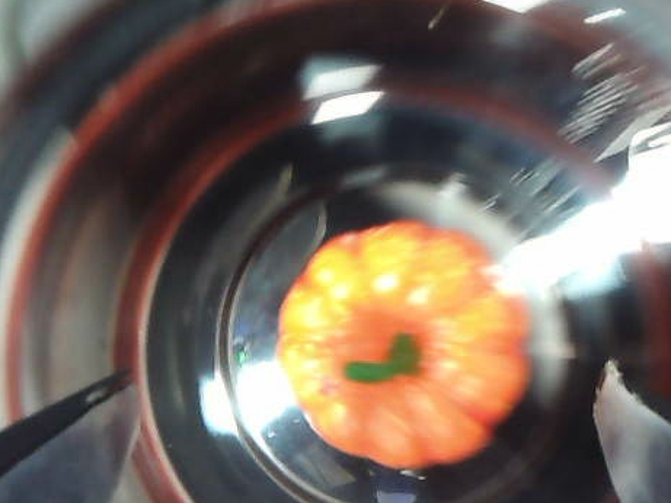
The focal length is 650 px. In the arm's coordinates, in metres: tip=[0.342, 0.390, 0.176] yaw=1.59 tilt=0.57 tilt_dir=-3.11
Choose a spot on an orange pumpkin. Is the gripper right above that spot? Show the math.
Orange pumpkin: at (402, 345)
Spot straight below the gripper: (369, 389)
Gap right in the image ≈ 0.009 m
Gap up in the image ≈ 0.013 m
Image right, in the arm's axes = (cos(yaw), sin(yaw)) = (cos(1.59), sin(1.59)) = (-0.019, 1.000)
Image up, in the arm's axes = (-sin(yaw), cos(yaw)) = (-1.000, -0.019)
Move = gap right · image right + gap up · image up = 0.009 · (-0.019, 1.000) + 0.013 · (-1.000, -0.019) = (-0.013, 0.009) m
New position = tip + move = (0.342, 0.390) + (-0.013, 0.009) = (0.329, 0.399) m
Length of the move = √((-0.013)² + 0.009²) = 0.016 m
Lined up (within 0.02 m)? 0.016 < 0.02, so yes
